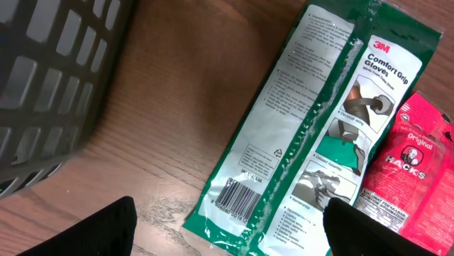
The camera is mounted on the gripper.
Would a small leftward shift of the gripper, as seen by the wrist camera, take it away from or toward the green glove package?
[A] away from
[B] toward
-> A
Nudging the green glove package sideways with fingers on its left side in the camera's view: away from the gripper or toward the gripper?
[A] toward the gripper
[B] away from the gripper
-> B
